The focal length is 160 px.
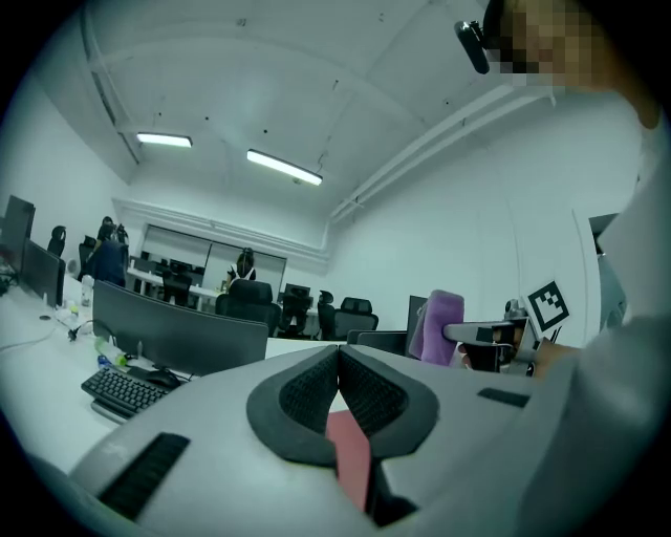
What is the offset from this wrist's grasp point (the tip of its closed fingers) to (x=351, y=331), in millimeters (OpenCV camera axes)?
(63, 260, 635)

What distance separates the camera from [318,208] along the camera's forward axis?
149.87 inches

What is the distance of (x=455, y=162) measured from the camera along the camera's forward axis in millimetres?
1380

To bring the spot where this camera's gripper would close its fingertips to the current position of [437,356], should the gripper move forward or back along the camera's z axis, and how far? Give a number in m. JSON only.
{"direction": "forward", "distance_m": 0.089}

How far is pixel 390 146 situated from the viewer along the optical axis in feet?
6.663

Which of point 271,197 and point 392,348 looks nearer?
point 392,348

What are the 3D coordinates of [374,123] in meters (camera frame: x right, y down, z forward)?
(0.524, -2.027, 1.721)

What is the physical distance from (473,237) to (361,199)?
194.2cm

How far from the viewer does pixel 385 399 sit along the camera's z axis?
62mm

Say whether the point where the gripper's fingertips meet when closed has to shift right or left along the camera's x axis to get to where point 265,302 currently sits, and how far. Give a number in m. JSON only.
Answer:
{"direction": "left", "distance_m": 0.588}

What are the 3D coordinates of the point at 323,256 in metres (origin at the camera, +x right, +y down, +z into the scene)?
(-0.336, -0.291, 3.839)

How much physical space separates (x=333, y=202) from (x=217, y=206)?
2609 millimetres

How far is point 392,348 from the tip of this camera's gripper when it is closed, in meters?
0.830

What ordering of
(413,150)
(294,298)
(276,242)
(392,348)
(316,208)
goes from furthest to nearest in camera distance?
(316,208) > (276,242) > (294,298) > (413,150) > (392,348)

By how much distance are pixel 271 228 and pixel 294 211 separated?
0.681 metres

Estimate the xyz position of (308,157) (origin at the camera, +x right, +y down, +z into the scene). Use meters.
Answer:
(-0.509, -1.982, 2.480)

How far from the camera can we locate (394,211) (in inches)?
87.85

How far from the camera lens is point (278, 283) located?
11.691 ft

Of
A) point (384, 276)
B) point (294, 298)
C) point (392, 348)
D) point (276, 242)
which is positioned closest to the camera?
point (392, 348)

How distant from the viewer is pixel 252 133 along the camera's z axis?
198.2cm

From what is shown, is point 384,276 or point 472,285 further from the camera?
point 384,276

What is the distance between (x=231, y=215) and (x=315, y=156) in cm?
210.4

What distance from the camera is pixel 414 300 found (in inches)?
29.23

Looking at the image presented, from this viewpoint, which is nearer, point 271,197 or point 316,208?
point 271,197

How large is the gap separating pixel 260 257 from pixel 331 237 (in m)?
1.793

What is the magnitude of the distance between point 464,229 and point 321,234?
3.018 meters

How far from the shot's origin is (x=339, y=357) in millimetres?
101
